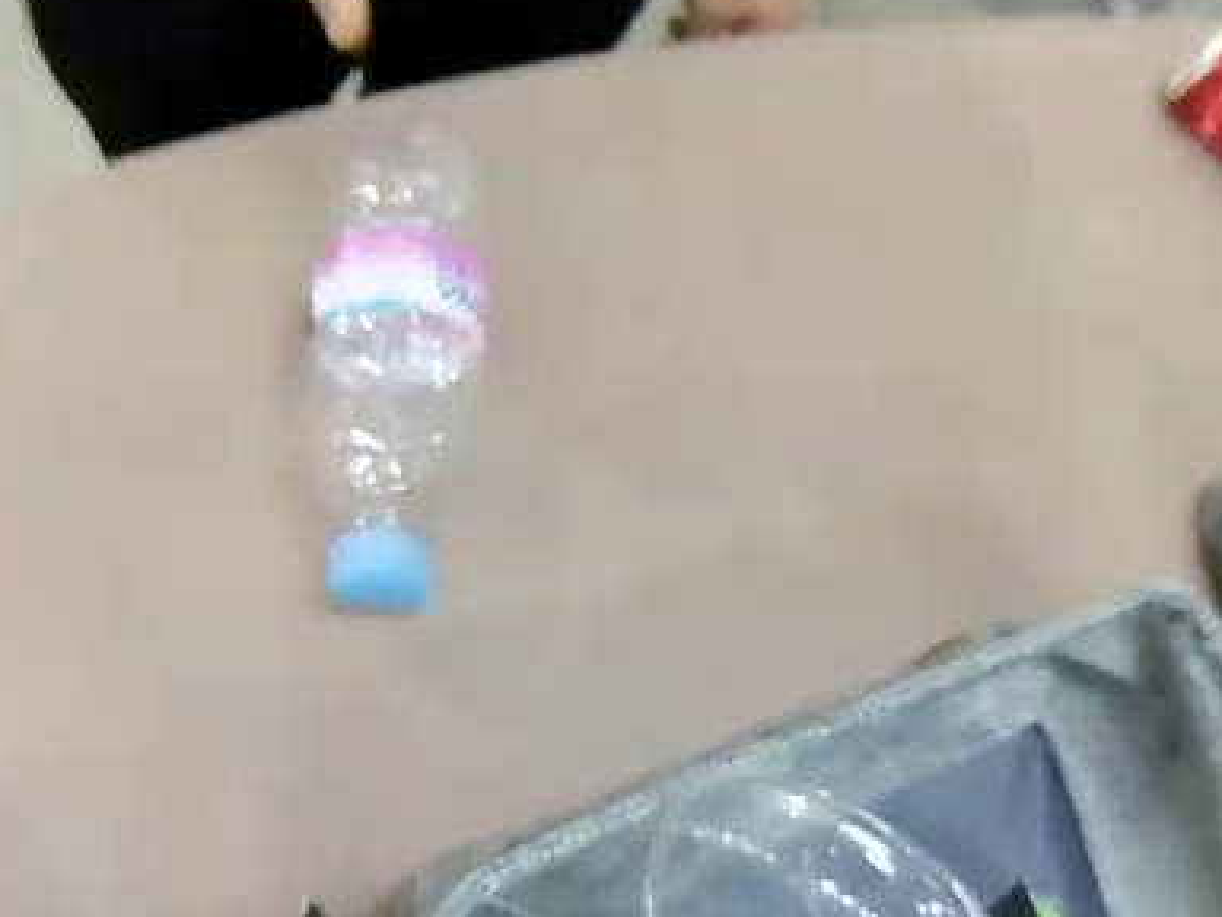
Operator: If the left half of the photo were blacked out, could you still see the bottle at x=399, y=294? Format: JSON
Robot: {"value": "no"}
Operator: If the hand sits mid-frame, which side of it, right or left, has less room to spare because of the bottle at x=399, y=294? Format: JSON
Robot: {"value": "left"}
